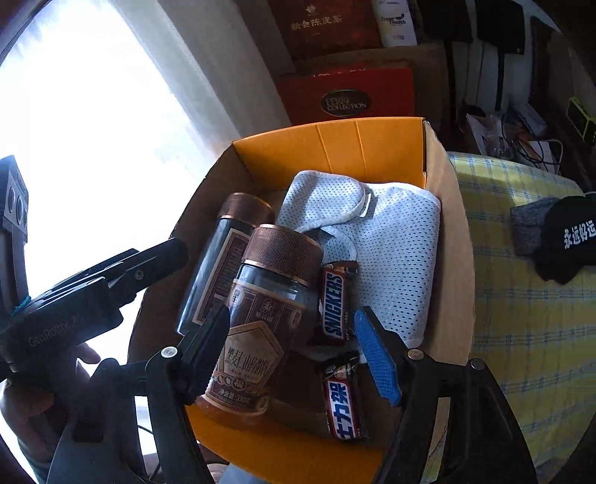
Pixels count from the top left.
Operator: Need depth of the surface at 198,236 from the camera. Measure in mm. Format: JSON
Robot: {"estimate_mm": 244}
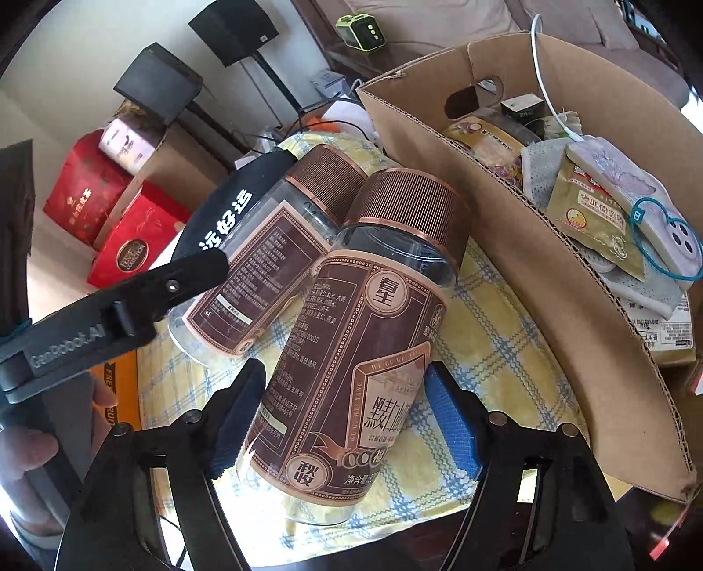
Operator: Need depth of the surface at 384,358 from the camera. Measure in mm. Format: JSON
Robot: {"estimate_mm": 93}
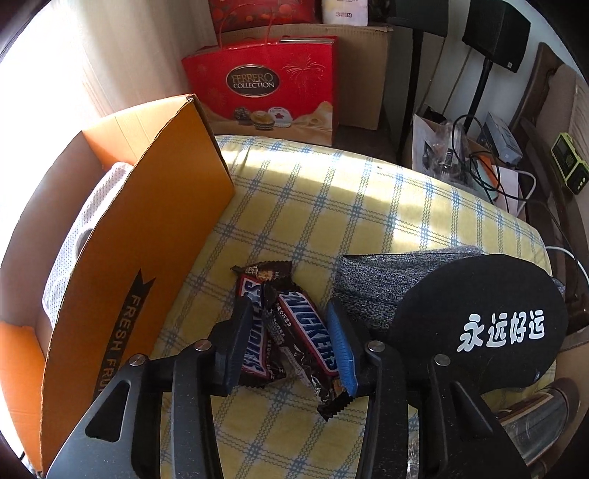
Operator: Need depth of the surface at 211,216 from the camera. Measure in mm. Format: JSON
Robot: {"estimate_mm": 167}
